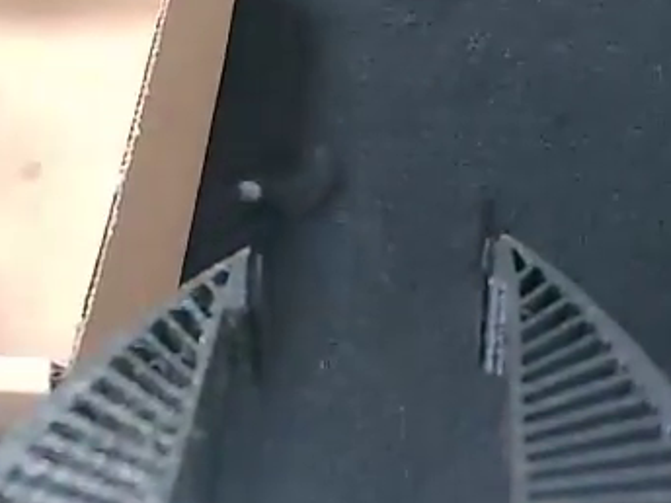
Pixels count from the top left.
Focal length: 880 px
(1) Camera distance of pixel (646, 96)?
Solution: 25.2 cm
(2) How much distance separates the camera from pixel (281, 12)?
Solution: 29.0 cm
(3) What's the camera depth reading for pixel (512, 234)?
Solution: 24.1 cm
(4) From where this photo was taken, how far away is pixel (104, 71)?
Solution: 28.8 cm
(5) Checking: how far is pixel (43, 244) from my camera right now?
Solution: 26.5 cm
(6) Work out how far pixel (617, 121) is from the camera's viewpoint.
Solution: 25.0 cm
